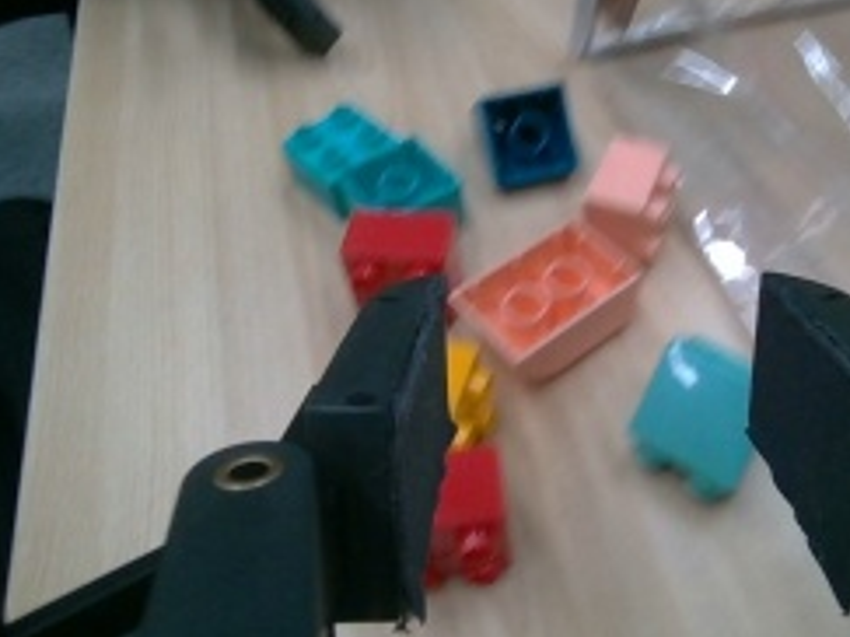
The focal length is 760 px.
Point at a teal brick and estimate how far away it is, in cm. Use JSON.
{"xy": [694, 418], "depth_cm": 19.6}
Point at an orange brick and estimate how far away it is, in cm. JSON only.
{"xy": [554, 299], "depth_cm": 22.4}
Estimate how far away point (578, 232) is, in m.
0.237
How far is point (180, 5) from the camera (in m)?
0.368
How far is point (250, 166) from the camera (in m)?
0.293
